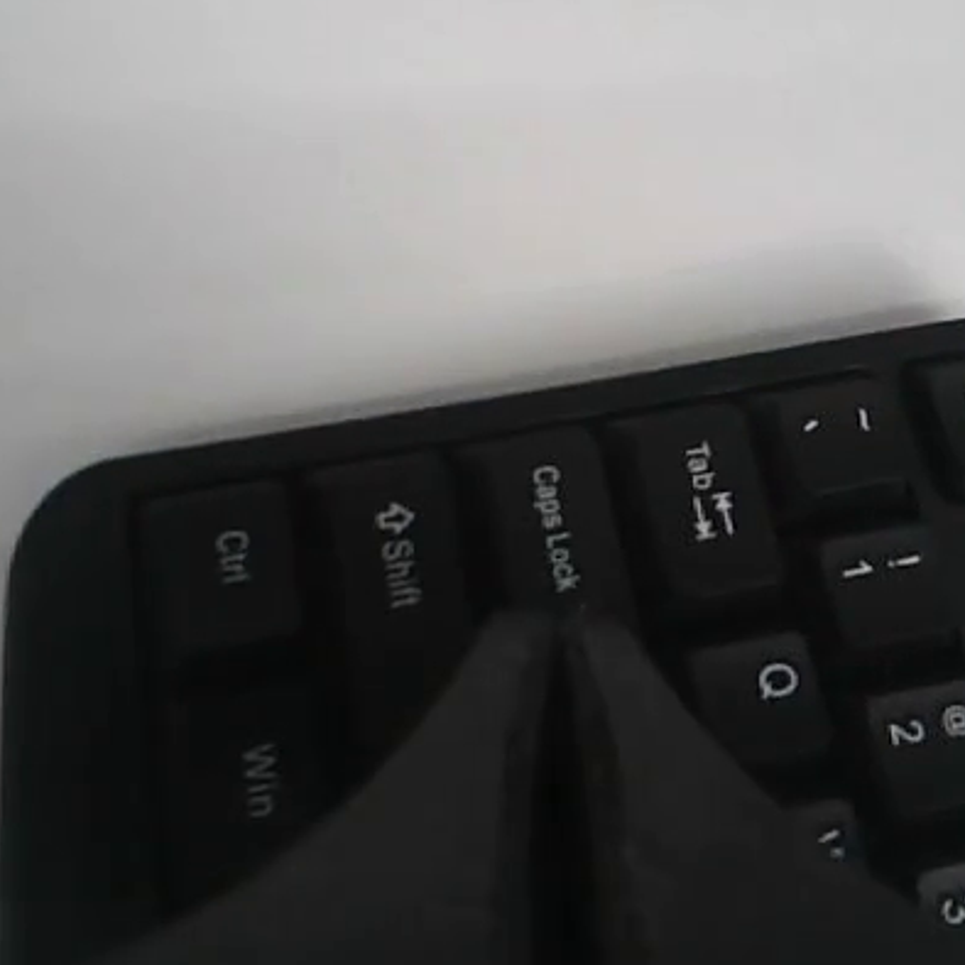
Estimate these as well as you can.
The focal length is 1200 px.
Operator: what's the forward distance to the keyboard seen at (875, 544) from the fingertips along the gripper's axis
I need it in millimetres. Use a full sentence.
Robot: The gripper's remaining advance to be level with the keyboard seen at (875, 544) is 31 millimetres.
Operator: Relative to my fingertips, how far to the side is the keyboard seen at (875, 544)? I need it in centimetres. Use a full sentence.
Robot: The lateral shift required before the jaws line up with the keyboard seen at (875, 544) is 4.0 centimetres to the right.
